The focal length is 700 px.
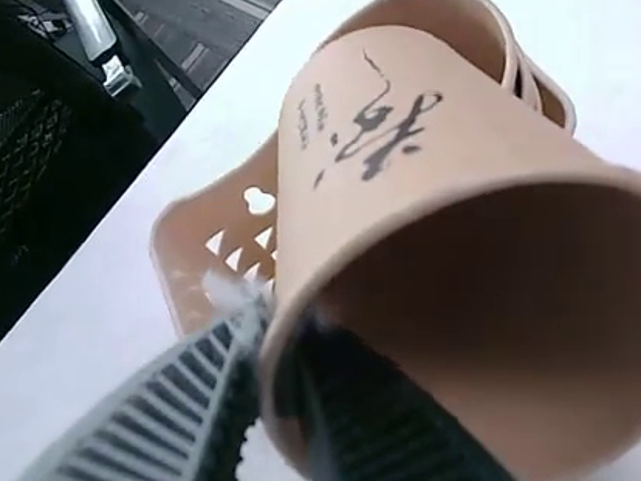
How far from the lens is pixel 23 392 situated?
1.382ft

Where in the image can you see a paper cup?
(511, 286)

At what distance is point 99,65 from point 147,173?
0.291 meters

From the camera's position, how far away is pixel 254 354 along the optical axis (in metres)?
0.123

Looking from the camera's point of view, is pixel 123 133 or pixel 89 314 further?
pixel 123 133

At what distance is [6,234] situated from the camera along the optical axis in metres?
0.727

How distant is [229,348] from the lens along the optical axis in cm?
12.2

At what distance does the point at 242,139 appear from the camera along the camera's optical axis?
43.0cm

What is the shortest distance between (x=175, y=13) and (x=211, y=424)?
4.988 feet

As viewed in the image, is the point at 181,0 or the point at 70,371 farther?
the point at 181,0

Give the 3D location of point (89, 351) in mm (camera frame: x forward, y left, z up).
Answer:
(417, 136, -65)

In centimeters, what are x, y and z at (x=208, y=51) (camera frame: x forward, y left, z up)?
(144.0, 23.5, 39.5)

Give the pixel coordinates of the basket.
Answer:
(214, 248)

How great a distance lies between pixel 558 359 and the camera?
15.7cm

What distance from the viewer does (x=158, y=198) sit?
1.430 feet

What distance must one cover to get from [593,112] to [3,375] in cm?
36.8

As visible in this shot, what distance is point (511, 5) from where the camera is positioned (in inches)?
15.38

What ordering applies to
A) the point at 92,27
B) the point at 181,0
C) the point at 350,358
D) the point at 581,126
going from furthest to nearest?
the point at 181,0, the point at 92,27, the point at 581,126, the point at 350,358

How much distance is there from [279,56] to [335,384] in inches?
13.82
